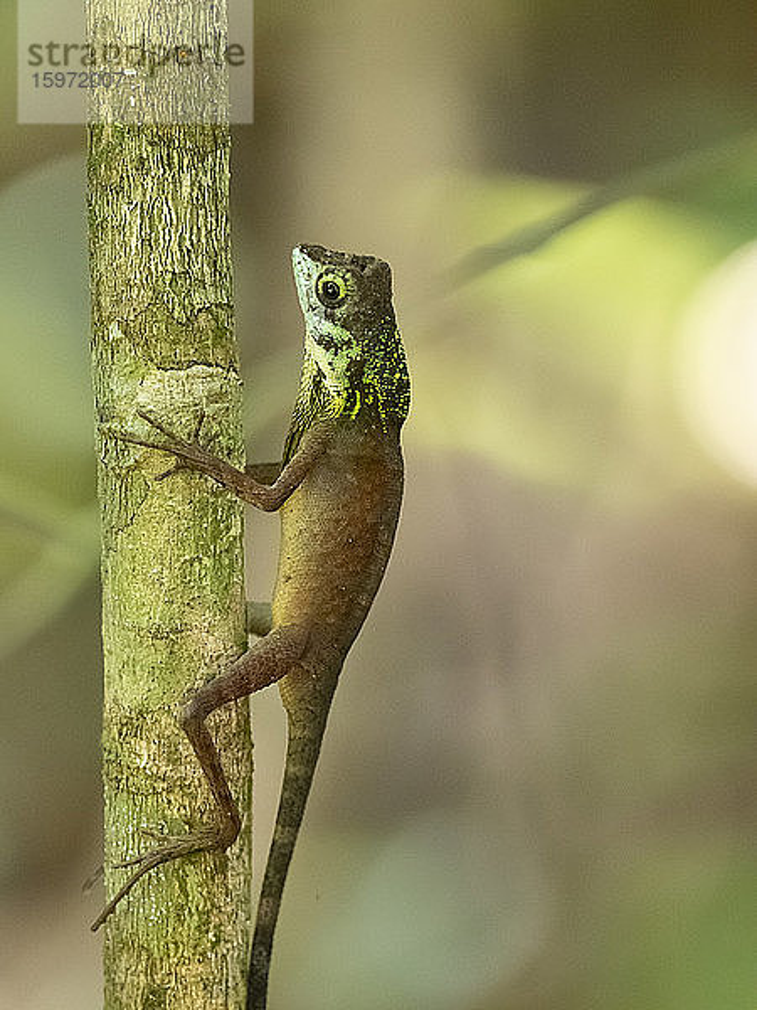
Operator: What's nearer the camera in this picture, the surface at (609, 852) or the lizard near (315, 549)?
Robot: The lizard near (315, 549)
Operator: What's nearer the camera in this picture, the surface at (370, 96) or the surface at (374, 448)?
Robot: The surface at (374, 448)
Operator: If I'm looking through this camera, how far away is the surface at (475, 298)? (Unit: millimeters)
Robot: Around 241 millimetres
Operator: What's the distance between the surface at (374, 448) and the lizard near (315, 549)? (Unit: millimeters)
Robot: Around 12 millimetres
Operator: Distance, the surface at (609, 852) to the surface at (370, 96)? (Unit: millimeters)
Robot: Around 103 millimetres
